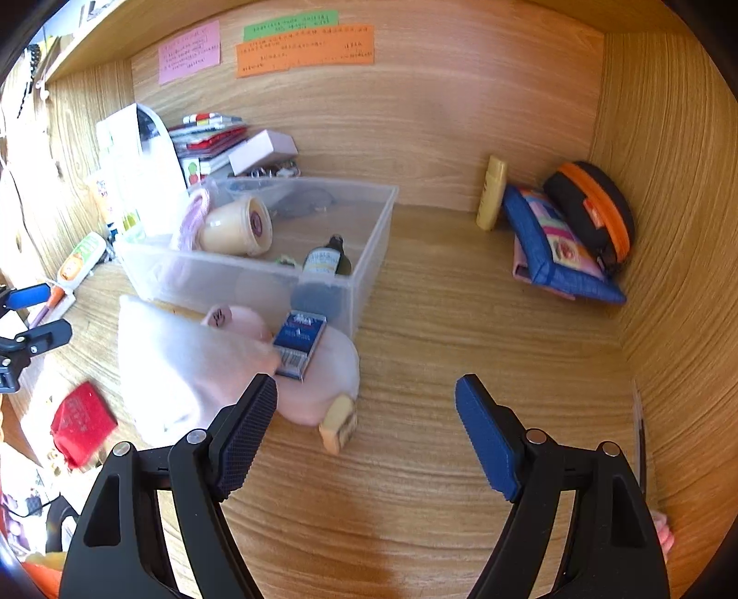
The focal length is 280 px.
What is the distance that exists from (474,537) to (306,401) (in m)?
0.131

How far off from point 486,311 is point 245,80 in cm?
45.3

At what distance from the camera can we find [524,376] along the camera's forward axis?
0.639 feet

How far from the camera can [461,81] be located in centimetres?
26.5

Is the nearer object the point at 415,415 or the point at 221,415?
the point at 221,415

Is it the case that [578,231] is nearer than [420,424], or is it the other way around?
[420,424]

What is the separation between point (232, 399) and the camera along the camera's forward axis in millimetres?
134

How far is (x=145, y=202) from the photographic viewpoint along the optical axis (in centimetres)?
32.5

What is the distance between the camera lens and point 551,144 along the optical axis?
11.23 inches

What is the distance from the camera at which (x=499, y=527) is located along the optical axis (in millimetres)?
116

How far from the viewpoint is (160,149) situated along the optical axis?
0.845 ft

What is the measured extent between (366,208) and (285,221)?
10.7 centimetres

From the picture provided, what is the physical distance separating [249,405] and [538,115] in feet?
1.421

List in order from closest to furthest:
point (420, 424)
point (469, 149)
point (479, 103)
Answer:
1. point (420, 424)
2. point (479, 103)
3. point (469, 149)

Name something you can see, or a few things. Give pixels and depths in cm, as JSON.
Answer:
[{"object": "black-and-orange case", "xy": [595, 207], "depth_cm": 20.2}, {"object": "white bag", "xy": [184, 359], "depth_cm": 12.2}, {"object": "small blue box", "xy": [300, 343], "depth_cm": 17.3}, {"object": "blue pouch", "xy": [553, 244], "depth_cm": 22.6}, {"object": "yellow tube", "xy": [491, 193], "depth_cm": 31.7}]

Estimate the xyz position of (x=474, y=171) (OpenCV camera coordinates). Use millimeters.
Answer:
(155, -190, 350)

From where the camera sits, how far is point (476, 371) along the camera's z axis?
20.1 cm

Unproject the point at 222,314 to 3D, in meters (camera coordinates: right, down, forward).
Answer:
(-0.094, 0.006, 0.171)
